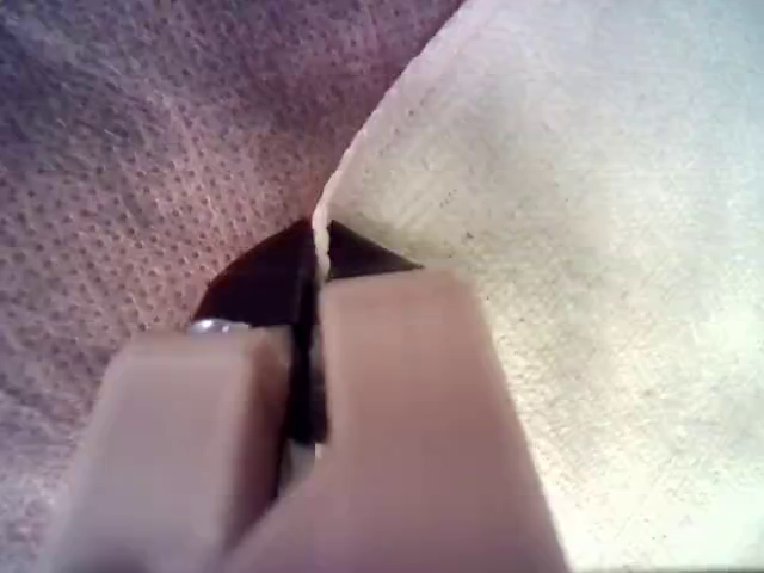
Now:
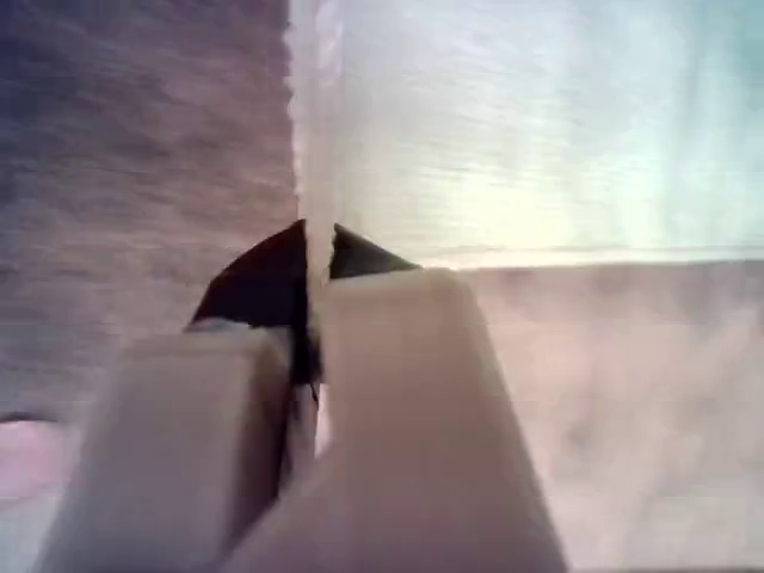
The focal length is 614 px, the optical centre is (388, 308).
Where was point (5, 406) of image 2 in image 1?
out of view
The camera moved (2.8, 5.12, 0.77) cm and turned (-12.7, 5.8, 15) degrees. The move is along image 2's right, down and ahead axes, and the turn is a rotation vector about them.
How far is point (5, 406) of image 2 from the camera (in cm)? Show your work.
Match in image 1: out of view, so can't triangulate
Depth: about 11.7 cm
